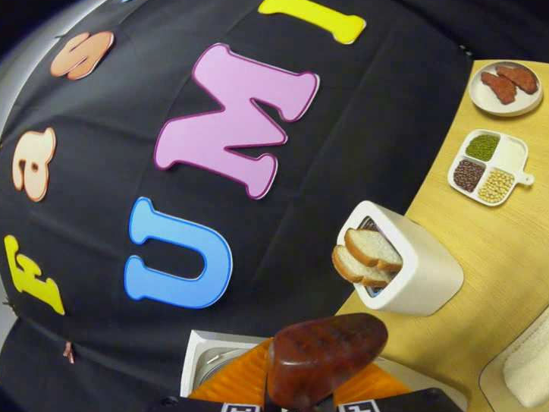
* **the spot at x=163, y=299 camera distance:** 23 in
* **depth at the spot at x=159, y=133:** 20 in
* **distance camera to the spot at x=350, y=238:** 15 in
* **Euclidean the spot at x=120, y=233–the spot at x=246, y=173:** 15 in
